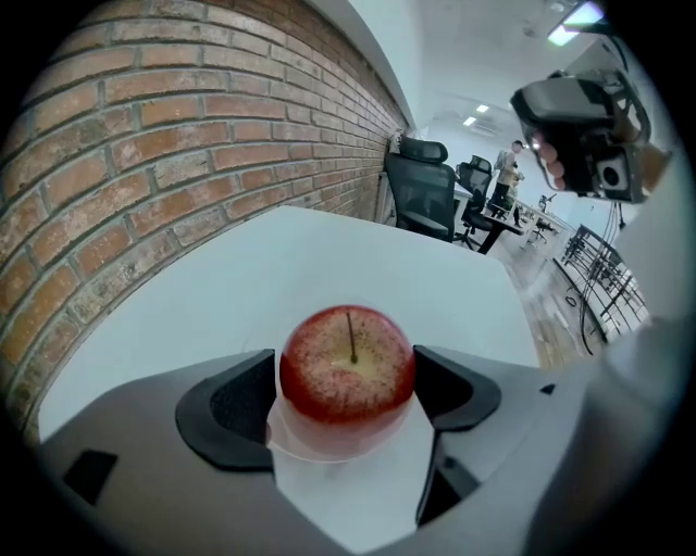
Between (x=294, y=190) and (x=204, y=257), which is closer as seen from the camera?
(x=204, y=257)

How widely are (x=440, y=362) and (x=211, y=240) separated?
16.42 inches

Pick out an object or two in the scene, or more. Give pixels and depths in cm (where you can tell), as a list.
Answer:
- apple (348, 364): 7.9 cm
- plate (327, 446)
- brick wall (132, 163)

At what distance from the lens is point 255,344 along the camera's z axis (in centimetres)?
14.4

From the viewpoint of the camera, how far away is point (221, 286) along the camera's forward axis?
19.9cm

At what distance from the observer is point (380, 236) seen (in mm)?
320

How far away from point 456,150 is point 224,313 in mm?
5935

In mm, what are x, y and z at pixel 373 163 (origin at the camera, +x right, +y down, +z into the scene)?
(207, -813, 1061)

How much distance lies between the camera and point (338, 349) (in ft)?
0.273

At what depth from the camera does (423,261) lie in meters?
0.260

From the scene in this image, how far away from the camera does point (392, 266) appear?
0.246m

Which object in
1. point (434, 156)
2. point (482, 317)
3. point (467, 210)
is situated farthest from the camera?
point (467, 210)

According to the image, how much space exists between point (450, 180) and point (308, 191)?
914 mm

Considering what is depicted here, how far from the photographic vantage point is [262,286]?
0.672 ft

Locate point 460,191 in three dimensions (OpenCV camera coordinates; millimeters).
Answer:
(907, -648, 1054)

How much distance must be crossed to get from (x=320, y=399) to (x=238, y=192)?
1.387 feet

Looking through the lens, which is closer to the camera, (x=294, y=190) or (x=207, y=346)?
(x=207, y=346)

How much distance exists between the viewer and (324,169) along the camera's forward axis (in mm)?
585
